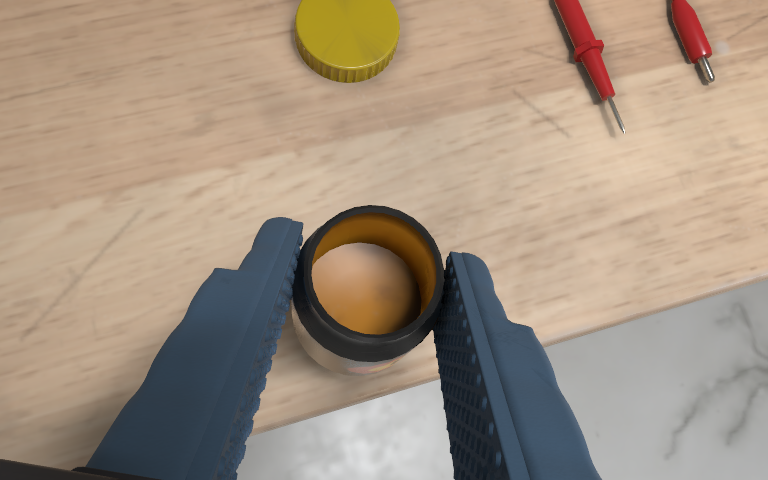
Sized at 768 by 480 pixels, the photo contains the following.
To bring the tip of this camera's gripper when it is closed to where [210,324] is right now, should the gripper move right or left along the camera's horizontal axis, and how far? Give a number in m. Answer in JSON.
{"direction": "left", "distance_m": 0.028}

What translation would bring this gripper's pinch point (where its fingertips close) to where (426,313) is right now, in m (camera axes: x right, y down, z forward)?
(0.015, 0.009, -0.025)

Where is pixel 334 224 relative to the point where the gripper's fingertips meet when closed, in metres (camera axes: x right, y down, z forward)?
(-0.009, -0.014, -0.021)

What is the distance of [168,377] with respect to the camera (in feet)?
0.373

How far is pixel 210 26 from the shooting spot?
30.2 centimetres

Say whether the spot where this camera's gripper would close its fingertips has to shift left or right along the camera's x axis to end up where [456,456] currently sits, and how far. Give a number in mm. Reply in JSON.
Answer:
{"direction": "right", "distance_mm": 19}

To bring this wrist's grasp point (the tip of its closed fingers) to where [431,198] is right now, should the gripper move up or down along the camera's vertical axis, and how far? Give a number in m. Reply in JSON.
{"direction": "up", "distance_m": 0.027}

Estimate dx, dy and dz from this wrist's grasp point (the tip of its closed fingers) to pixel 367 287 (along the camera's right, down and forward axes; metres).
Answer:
(-0.001, 0.005, 0.018)

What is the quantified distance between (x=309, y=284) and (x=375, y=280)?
0.048 metres

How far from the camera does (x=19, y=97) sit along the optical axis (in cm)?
28.3

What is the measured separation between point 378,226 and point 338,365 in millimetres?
43

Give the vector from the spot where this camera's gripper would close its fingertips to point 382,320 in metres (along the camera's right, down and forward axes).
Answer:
(0.004, 0.016, 0.015)

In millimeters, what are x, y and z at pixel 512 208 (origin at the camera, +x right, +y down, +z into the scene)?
(54, -13, 296)

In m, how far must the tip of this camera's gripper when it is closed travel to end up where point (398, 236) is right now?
0.015

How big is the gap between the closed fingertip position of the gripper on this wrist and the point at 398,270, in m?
0.022

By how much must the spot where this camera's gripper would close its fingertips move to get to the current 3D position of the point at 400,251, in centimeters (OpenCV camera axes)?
(1.0, -0.6, 1.6)

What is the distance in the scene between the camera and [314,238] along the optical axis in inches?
7.29

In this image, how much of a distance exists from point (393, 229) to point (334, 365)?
47 millimetres

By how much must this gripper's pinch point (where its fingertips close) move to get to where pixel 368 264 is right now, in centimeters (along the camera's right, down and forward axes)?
(-0.1, -0.2, 1.9)

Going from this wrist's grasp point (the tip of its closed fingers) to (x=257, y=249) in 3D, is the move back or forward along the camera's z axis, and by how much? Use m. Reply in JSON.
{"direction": "back", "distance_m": 0.033}
